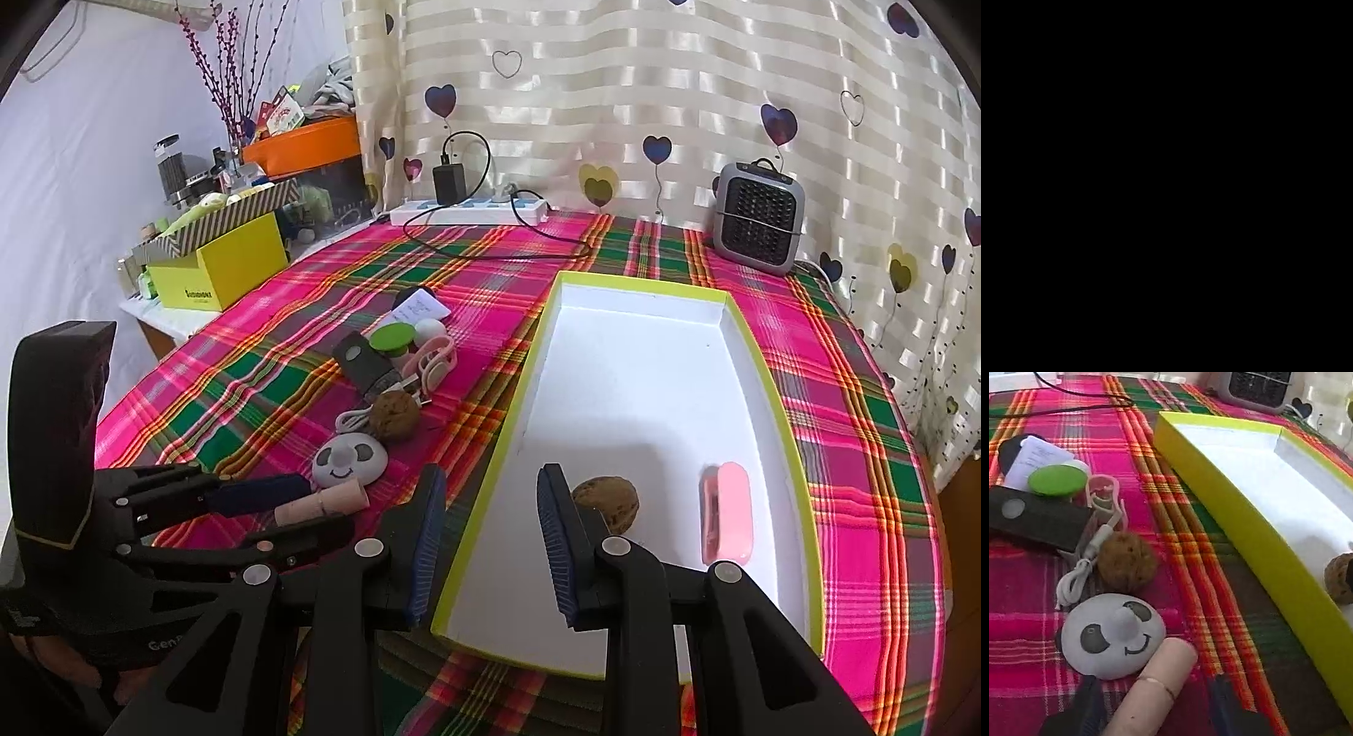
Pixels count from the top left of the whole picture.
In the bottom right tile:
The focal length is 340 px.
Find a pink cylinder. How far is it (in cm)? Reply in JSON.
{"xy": [1148, 702], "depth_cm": 11.4}
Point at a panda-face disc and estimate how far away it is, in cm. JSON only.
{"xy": [1114, 635], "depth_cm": 13.2}
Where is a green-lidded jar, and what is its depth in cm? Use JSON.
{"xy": [1055, 479], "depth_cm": 17.4}
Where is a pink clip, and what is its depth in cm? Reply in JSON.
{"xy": [1103, 497], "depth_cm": 20.0}
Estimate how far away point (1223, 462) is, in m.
0.289
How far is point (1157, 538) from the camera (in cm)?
19.7
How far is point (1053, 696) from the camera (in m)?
0.123
